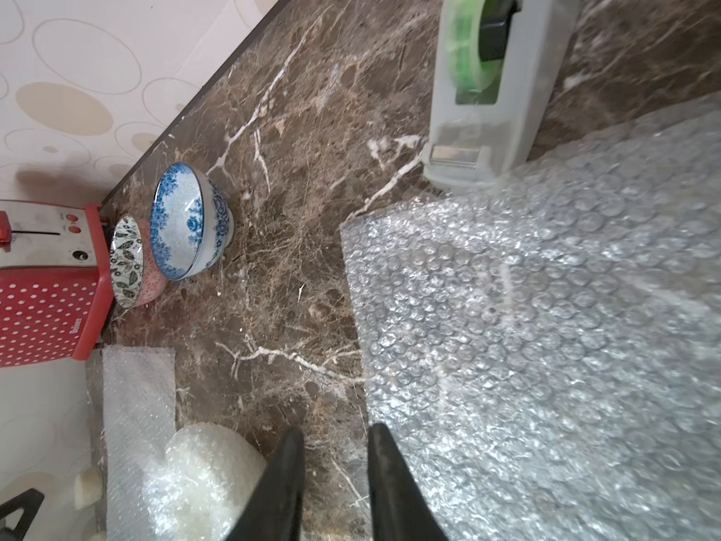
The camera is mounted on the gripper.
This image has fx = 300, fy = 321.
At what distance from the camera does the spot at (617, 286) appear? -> About 16.2 centimetres.
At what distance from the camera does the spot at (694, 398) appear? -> About 15.1 centimetres.
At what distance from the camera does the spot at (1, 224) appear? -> About 39.2 centimetres.
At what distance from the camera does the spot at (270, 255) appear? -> About 30.6 centimetres.
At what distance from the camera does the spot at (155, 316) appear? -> About 44.8 centimetres.
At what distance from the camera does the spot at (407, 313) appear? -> About 22.2 centimetres.
